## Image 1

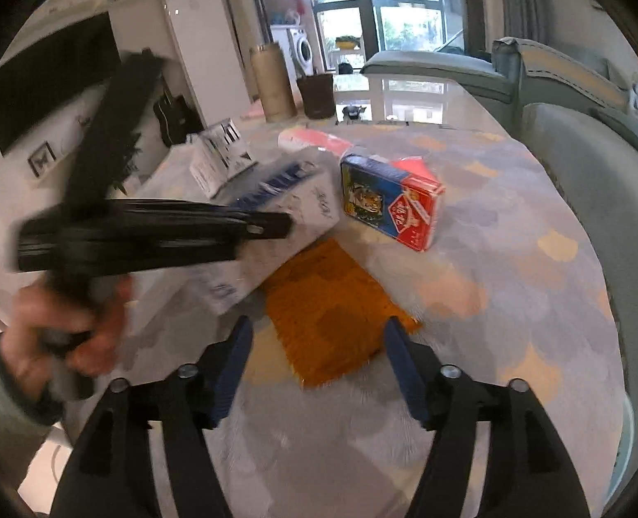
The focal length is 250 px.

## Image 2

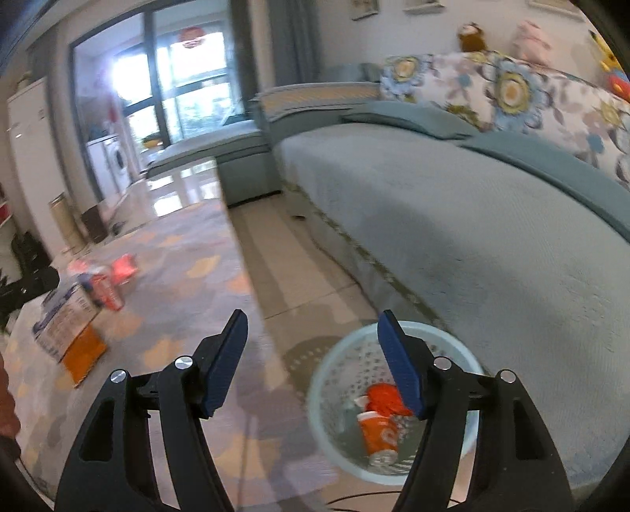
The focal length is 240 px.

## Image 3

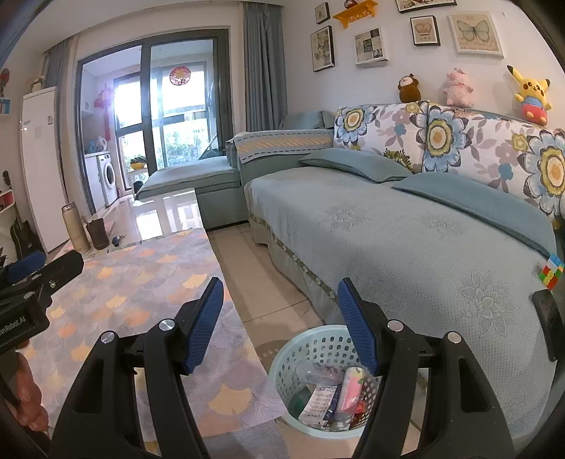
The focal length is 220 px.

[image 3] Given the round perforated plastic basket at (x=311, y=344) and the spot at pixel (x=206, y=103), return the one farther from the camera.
spot at pixel (x=206, y=103)
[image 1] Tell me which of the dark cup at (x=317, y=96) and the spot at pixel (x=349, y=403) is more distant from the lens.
dark cup at (x=317, y=96)
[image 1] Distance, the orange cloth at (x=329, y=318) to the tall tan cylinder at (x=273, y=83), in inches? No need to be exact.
19
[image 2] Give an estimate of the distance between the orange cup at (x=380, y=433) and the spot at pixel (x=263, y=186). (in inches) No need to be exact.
52
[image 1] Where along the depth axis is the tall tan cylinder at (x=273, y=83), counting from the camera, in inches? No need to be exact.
16
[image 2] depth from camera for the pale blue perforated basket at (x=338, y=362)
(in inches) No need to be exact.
14
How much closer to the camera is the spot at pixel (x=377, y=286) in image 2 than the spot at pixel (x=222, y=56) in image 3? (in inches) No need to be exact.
52
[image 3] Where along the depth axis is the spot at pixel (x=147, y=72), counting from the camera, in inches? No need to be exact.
65
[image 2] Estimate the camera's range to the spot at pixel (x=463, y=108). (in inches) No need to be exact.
27
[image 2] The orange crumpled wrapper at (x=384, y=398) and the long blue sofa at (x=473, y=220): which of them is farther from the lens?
orange crumpled wrapper
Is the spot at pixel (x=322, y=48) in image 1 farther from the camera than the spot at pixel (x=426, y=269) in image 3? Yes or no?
Yes.
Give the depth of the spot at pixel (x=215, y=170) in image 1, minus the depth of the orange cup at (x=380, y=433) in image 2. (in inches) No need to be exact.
-7
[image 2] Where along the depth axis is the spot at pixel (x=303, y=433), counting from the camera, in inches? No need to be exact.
6
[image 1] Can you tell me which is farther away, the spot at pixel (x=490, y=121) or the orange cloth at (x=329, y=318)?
spot at pixel (x=490, y=121)
